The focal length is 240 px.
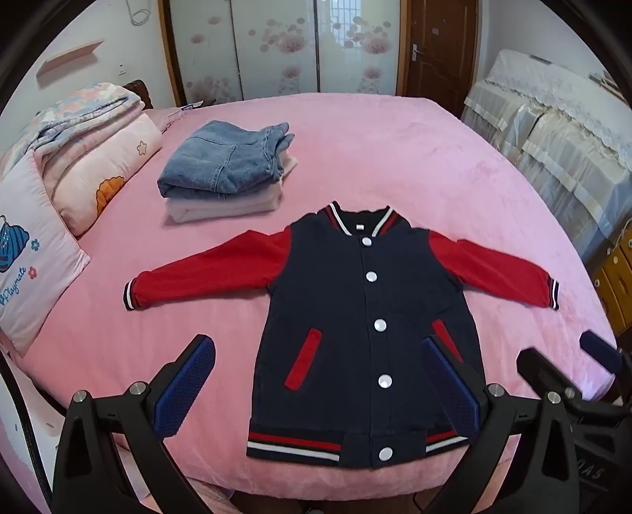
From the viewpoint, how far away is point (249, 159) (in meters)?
0.454

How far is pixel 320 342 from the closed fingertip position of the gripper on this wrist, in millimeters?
177

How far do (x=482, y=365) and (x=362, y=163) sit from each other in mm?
543

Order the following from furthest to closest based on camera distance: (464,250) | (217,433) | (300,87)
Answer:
(300,87)
(464,250)
(217,433)

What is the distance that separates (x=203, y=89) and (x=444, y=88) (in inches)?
103.81

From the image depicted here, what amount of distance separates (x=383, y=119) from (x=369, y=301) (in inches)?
35.43

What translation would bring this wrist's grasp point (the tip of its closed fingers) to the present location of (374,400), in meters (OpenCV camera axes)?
(0.068, 0.116, 0.112)

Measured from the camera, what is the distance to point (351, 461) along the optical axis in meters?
0.201

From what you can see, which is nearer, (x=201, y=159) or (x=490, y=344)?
(x=490, y=344)

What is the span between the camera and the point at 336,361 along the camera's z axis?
0.279 meters

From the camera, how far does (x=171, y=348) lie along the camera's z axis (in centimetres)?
29.5

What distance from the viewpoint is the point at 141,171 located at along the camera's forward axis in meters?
0.700

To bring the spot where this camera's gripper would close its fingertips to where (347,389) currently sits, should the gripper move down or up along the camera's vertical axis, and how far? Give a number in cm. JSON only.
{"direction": "down", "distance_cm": 10.6}

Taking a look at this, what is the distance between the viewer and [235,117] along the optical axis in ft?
3.320

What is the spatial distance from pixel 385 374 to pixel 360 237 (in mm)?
230

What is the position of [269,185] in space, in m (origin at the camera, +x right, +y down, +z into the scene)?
(-0.089, -0.161, 0.449)

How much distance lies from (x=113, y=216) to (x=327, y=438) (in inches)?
30.23

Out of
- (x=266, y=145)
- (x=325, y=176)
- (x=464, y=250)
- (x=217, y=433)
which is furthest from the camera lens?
(x=325, y=176)

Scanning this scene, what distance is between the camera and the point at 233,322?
12.73 inches

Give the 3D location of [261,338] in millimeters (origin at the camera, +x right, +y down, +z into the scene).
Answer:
(-71, 93, 307)

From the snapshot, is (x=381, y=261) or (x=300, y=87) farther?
(x=300, y=87)

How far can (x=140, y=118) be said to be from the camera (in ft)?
2.191

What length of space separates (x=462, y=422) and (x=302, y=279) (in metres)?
0.308

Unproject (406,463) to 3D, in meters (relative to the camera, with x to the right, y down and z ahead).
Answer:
(0.108, 0.230, 0.201)

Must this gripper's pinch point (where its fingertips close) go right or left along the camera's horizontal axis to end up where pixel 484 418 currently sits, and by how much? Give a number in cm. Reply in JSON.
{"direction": "right", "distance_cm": 5.5}

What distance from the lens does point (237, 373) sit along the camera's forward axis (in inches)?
10.90

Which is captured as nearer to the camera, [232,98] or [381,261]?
[381,261]
